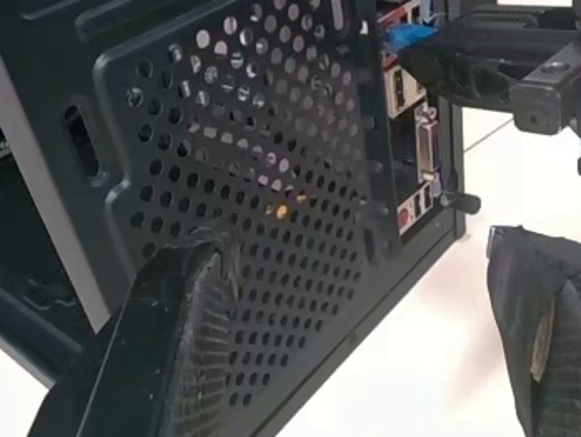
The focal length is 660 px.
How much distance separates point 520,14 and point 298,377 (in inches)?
6.15

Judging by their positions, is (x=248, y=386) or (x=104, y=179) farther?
(x=248, y=386)

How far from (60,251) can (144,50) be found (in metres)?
0.06

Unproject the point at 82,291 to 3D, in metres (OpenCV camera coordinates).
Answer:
(-0.056, 0.020, 0.180)

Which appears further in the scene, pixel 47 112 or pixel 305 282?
pixel 305 282

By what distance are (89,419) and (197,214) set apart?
13.4 cm

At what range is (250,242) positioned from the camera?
0.22 metres

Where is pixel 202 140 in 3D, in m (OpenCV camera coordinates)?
(-0.025, -0.022, 0.188)

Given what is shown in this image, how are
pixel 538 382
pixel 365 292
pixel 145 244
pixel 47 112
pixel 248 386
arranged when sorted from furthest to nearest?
pixel 365 292, pixel 248 386, pixel 145 244, pixel 47 112, pixel 538 382

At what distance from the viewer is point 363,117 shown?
24.5 cm

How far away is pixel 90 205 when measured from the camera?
0.17 m

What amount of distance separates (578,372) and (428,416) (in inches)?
7.61

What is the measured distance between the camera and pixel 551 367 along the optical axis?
78mm

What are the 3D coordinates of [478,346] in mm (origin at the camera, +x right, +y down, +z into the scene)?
(79, 54, 276)

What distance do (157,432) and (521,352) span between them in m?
0.05

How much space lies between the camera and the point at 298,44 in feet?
0.68

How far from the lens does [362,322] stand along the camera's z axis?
28.4 cm

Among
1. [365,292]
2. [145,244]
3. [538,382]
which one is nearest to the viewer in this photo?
[538,382]

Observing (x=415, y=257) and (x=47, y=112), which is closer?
(x=47, y=112)

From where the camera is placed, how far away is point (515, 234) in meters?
0.09

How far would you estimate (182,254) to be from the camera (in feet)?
0.28

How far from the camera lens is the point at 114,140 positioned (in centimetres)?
16.6

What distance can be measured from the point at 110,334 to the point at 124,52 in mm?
105
